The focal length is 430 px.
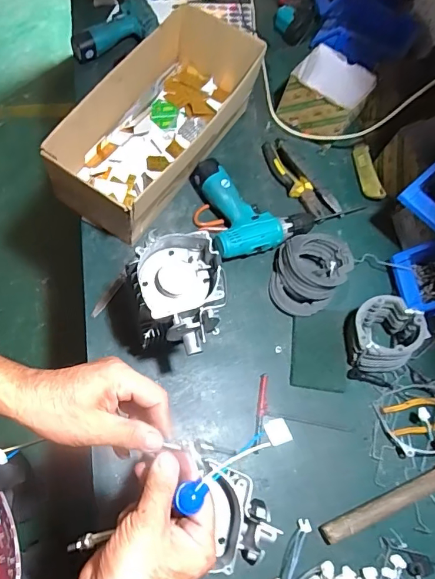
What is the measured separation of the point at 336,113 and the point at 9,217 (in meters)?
1.21

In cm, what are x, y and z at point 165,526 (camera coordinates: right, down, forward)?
(-4.3, 18.1, 30.6)

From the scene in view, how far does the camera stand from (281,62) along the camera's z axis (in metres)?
1.06

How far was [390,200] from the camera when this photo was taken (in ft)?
3.07

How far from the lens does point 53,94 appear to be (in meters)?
1.75

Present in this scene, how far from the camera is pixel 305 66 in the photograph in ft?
3.11

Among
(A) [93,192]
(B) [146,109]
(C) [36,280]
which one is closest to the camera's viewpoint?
(A) [93,192]

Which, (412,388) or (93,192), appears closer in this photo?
(93,192)

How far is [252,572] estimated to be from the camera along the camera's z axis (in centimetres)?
62.7

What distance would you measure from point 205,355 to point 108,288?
0.698 feet

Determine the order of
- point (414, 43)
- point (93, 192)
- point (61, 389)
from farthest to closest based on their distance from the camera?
point (414, 43)
point (93, 192)
point (61, 389)

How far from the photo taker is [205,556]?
0.31 metres

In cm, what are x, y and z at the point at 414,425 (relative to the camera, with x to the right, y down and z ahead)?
(30.1, 22.8, 76.0)

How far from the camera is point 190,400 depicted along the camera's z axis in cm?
71.3

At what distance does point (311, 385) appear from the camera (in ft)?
2.50

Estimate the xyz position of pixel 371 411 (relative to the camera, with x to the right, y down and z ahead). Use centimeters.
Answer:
(23.8, 20.9, 76.5)

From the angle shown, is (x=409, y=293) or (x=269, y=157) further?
(x=269, y=157)

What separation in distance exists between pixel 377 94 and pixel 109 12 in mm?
621

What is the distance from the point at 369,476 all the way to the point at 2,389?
0.61m

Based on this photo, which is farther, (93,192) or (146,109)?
(146,109)

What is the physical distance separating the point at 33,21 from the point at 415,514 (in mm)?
2300

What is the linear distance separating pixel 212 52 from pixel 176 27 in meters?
0.09

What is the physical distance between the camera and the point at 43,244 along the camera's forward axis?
1500mm
